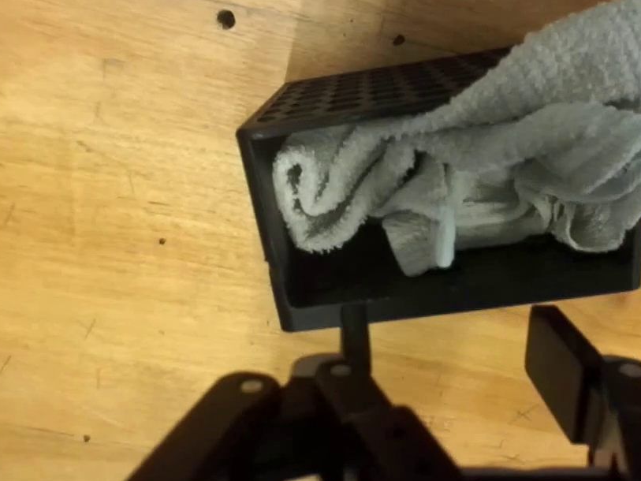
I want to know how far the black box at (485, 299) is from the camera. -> 21.0 cm
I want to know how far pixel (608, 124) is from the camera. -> 16.2 cm
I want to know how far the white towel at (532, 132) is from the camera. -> 17.3 cm
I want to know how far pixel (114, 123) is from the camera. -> 33.1 cm
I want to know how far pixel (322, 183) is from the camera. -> 21.5 cm
